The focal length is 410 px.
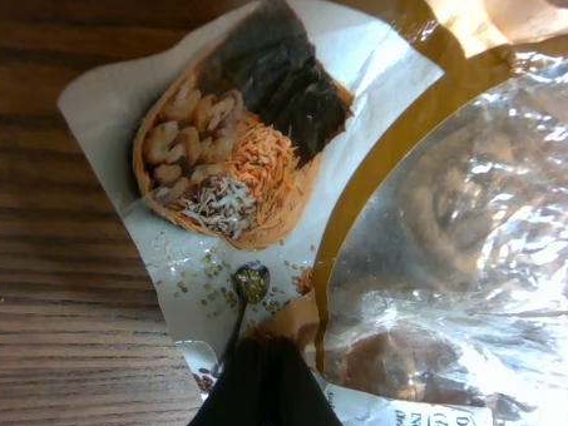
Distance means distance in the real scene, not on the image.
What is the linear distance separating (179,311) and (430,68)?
7.0cm

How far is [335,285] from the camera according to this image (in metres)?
0.090

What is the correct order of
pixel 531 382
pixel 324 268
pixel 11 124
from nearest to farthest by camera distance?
pixel 11 124, pixel 324 268, pixel 531 382

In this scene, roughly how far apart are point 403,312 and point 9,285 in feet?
0.279

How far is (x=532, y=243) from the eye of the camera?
3.74 inches

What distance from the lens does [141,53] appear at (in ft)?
0.213

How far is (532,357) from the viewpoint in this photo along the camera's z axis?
0.366ft

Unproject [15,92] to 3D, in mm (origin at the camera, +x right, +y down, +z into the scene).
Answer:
(-43, -20, 64)

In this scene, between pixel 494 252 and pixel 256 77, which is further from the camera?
pixel 494 252

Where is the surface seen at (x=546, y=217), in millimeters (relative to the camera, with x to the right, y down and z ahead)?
(58, 1, 92)

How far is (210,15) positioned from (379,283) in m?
0.063

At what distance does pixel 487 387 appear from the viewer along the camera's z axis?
0.111 meters

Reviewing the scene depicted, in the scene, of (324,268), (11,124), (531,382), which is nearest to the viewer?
(11,124)

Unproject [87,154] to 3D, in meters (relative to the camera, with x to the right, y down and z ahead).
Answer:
(-0.035, -0.010, 0.070)

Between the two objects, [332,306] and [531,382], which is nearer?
[332,306]

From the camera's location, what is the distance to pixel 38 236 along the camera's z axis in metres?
0.075

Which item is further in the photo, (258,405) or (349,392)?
(349,392)

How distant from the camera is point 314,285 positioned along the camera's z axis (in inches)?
3.49

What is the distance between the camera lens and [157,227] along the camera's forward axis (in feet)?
0.254

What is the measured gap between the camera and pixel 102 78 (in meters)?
0.065

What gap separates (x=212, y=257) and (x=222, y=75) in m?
0.035

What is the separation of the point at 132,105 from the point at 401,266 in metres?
0.063

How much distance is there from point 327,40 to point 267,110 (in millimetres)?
15
